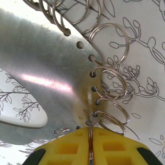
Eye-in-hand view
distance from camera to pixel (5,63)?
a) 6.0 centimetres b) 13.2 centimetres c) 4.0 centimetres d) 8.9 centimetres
d)
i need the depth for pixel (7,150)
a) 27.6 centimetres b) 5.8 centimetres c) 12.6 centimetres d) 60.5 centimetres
c)
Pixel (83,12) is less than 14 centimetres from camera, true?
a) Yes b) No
a)
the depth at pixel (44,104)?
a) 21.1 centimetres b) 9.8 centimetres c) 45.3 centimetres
b)
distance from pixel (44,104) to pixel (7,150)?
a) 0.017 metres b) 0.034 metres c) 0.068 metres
c)
